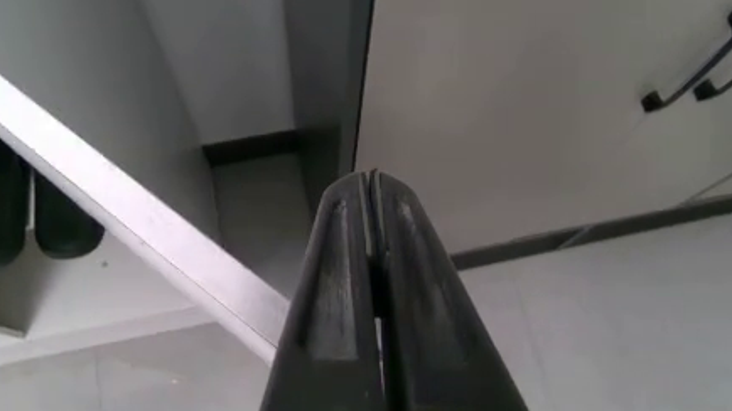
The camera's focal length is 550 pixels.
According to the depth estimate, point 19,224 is 56.1 cm from the camera.
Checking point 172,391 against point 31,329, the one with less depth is point 31,329.
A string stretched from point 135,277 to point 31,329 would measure 16.3 cm.
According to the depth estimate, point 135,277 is 79.1 cm from the camera.
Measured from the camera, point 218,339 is 90.9 cm away.
